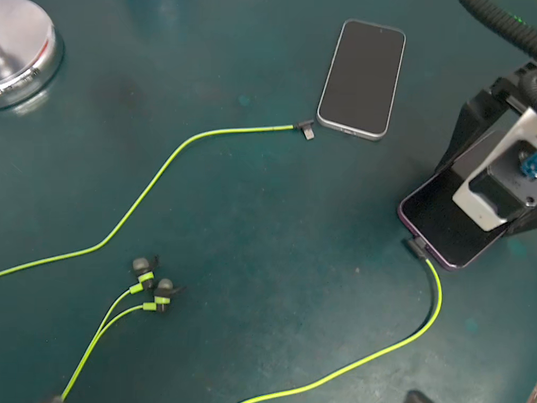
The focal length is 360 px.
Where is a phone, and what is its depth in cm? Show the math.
Pixel: (356, 103)
Edge pixels: (329, 70), (395, 87)
Size in the image = √((395 − 329)² + (87 − 70)²) = 68 px
Real size ≈ 7.1 cm
Depth = focal length × real size ÷ size in the image = 360 × 7.1 ÷ 68 = 37.6 cm
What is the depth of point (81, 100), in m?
0.38
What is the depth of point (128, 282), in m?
0.30
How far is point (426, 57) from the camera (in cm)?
40.2
